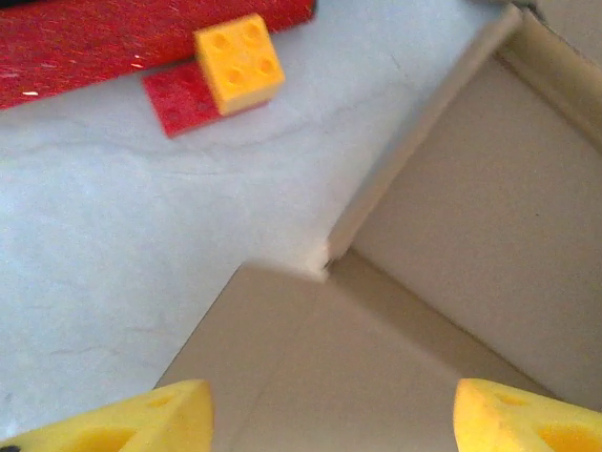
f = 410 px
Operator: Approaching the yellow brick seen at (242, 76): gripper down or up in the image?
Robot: up
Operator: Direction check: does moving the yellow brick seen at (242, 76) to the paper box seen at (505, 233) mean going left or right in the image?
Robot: right
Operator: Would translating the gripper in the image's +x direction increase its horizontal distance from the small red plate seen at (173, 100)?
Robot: yes
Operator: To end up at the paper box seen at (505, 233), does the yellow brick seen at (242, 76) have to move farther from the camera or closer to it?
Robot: farther
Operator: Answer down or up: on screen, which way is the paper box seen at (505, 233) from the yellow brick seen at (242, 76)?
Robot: down
